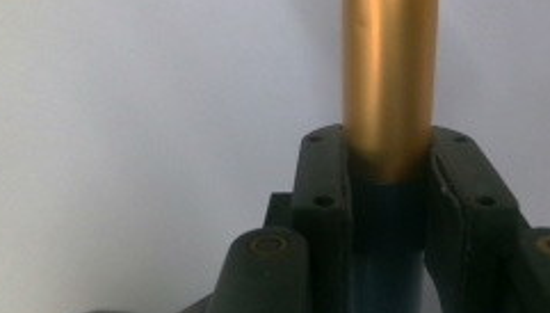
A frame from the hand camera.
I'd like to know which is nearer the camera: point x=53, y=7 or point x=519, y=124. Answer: point x=519, y=124
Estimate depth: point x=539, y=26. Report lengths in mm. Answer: 136mm
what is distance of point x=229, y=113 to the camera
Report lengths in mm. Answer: 159mm
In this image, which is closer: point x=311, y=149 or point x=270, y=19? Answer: point x=311, y=149
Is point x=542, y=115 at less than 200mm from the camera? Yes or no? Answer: yes
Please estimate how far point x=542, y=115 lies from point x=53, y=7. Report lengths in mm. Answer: 162mm
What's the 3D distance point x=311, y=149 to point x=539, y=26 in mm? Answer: 95mm
